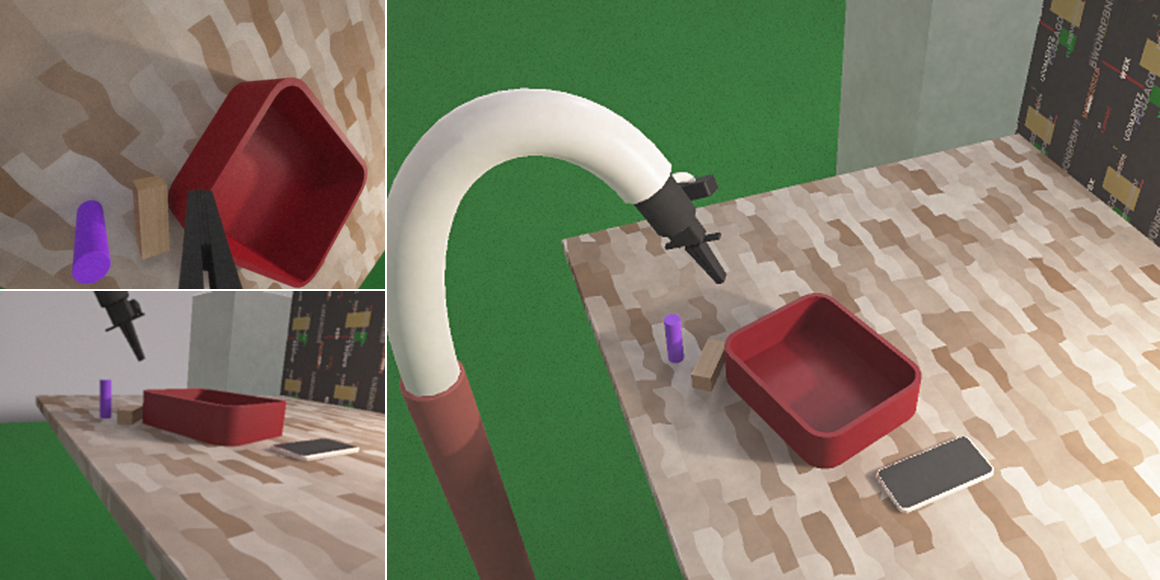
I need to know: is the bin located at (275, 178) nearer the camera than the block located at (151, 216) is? No.
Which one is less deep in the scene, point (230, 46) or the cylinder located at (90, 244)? The cylinder located at (90, 244).
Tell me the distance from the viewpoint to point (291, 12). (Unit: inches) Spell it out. Eleven inches.
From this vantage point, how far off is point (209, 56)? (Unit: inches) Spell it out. Nine inches.
